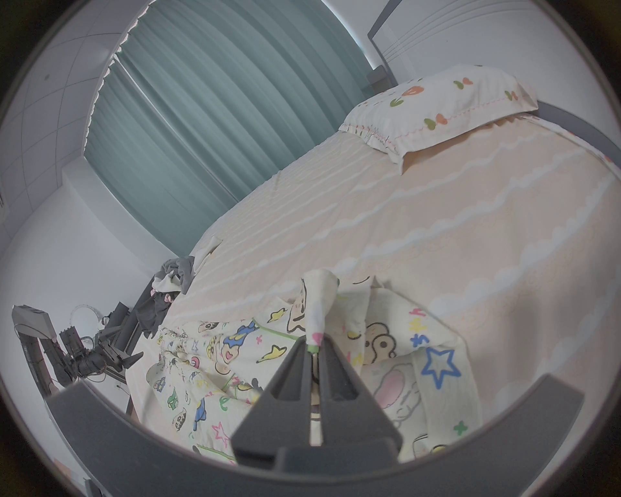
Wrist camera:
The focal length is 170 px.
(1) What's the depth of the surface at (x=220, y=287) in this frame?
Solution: 36.1cm
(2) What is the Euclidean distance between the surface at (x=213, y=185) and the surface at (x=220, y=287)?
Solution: 155.0cm
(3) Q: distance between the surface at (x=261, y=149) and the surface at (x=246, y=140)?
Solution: 15.4cm
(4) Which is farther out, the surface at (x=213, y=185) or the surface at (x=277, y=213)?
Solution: The surface at (x=213, y=185)
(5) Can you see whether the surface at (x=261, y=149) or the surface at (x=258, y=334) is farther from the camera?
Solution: The surface at (x=261, y=149)
